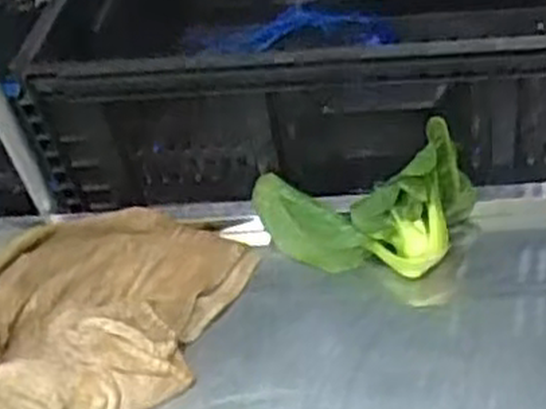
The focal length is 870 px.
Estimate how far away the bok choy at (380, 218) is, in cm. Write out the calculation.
Edge pixels: (272, 244), (469, 178)
True span ≈ 17.3 cm
Span in pixels = √((469 − 272)² + (244 − 178)²) = 208 px
Depth = focal length × true span / span in pixels = 870 × 17.3 / 208 = 72.4 cm
